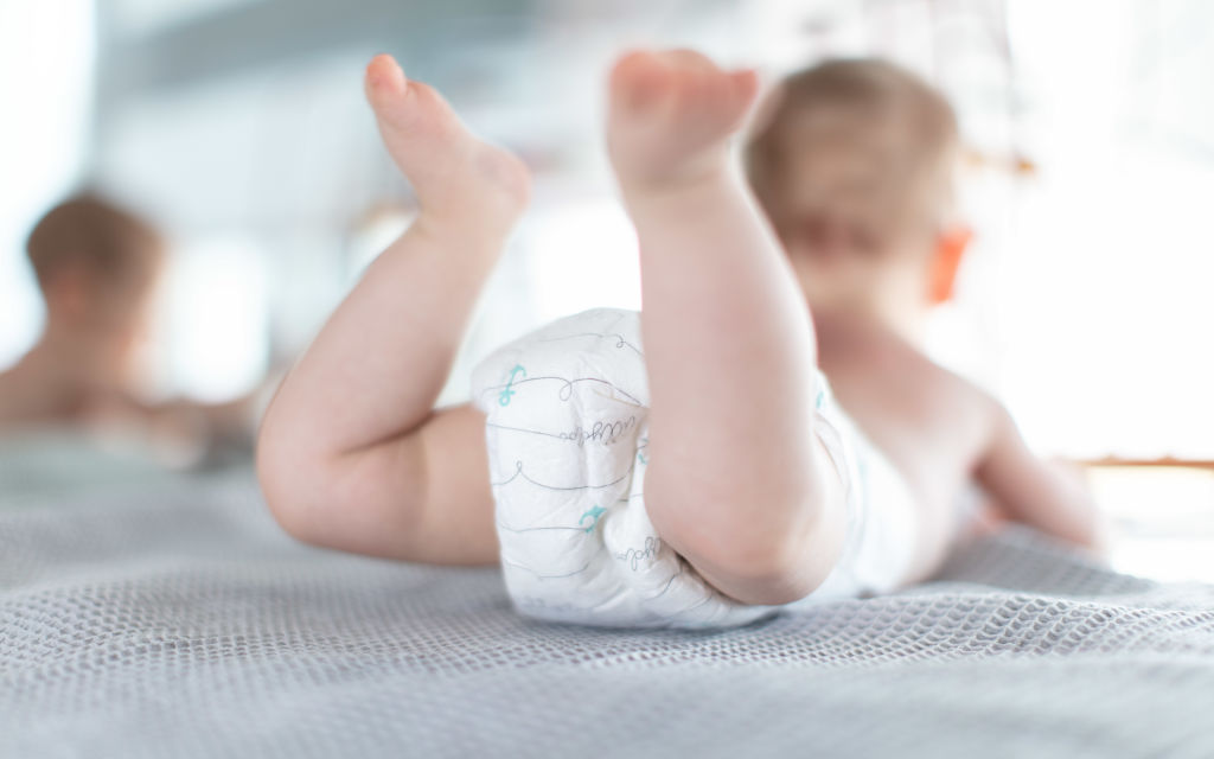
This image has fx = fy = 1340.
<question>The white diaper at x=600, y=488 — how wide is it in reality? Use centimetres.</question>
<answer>19.6 centimetres.</answer>
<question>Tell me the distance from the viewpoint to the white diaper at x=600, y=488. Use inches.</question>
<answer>23.3 inches.</answer>
